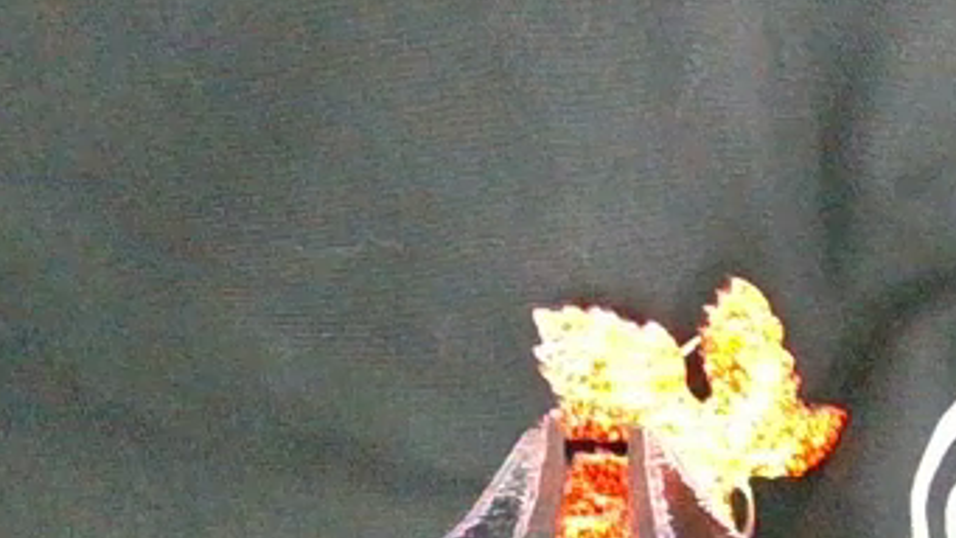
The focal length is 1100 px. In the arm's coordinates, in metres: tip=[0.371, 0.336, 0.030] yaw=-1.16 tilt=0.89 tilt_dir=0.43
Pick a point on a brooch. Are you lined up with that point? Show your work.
Brooch: pixel (688, 388)
Where the gripper would land if lowered straight down: (598, 454)
Gap right in the image ≈ 0.012 m
Gap up in the image ≈ 0.010 m
Image right, in the arm's axes = (cos(yaw), sin(yaw)) = (cos(-1.16), sin(-1.16)) = (0.399, -0.917)
Image up, in the arm's axes = (-sin(yaw), cos(yaw)) = (0.917, 0.399)
Move = gap right · image right + gap up · image up = 0.012 · (0.399, -0.917) + 0.010 · (0.917, 0.399) = (0.014, -0.007) m
Target = tip + move = (0.371, 0.336) + (0.014, -0.007) = (0.385, 0.329) m
Length of the move = √(0.014² + (-0.007)²) = 0.016 m
Lined up (within 0.02 m)? 0.016 < 0.02, so yes
